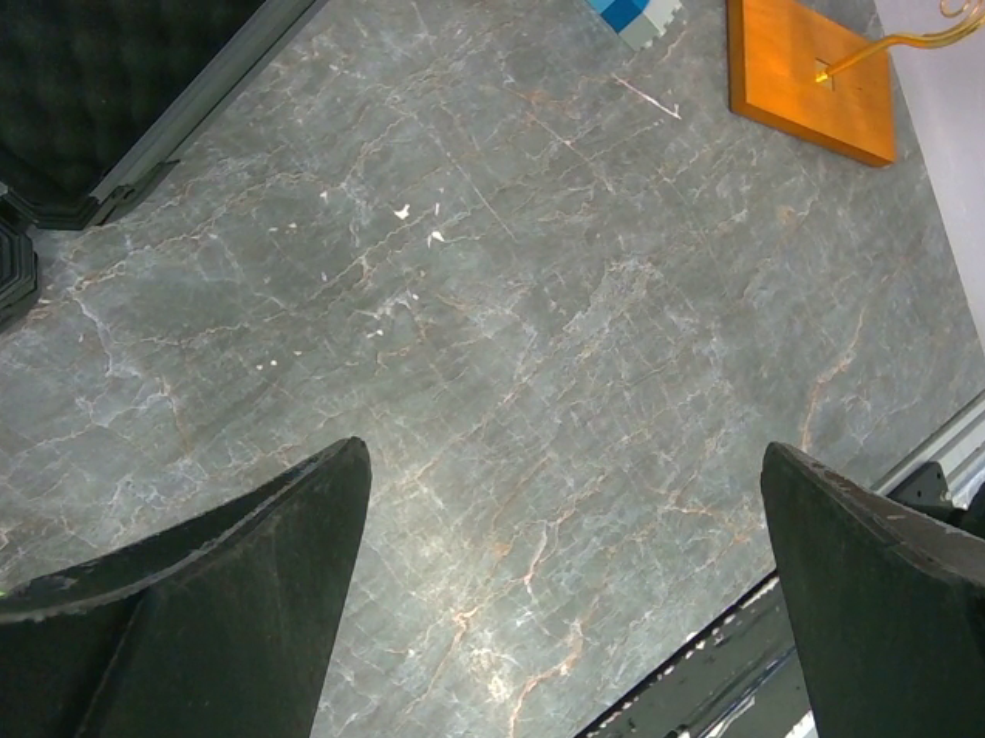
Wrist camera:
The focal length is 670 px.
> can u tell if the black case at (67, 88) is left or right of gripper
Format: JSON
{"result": "left"}
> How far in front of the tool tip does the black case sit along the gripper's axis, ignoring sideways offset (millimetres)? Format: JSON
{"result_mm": 176}
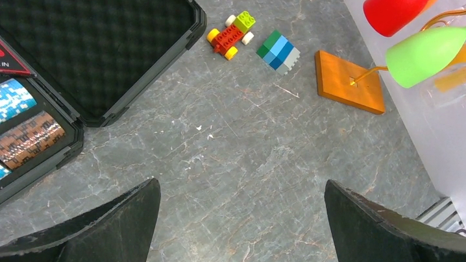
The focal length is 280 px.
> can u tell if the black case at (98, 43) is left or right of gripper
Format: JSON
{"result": "left"}
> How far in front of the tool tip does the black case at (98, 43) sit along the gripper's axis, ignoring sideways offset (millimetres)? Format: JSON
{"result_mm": 258}
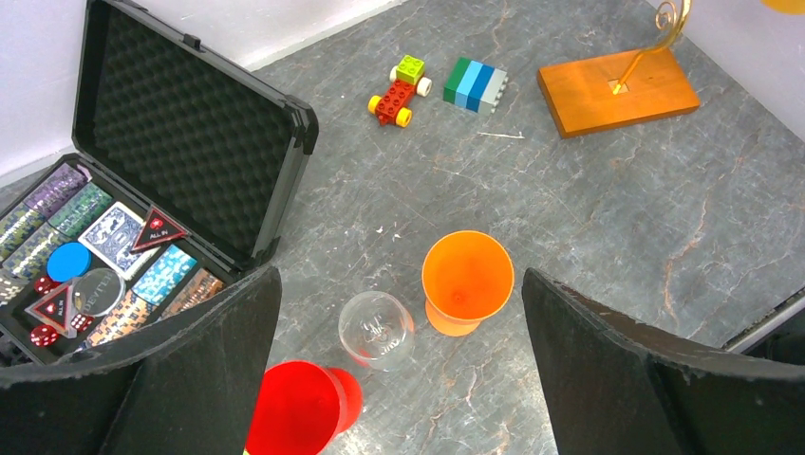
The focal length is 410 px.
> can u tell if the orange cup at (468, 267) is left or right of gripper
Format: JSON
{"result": "right"}
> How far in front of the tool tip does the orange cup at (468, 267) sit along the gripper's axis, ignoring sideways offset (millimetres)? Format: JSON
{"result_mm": 163}
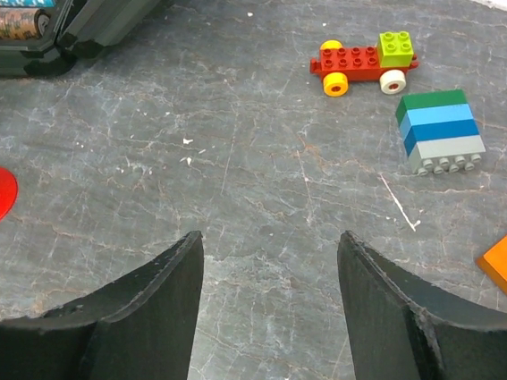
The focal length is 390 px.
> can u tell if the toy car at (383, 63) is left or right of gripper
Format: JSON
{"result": "right"}
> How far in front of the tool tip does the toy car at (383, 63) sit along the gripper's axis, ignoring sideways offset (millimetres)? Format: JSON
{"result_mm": 290}
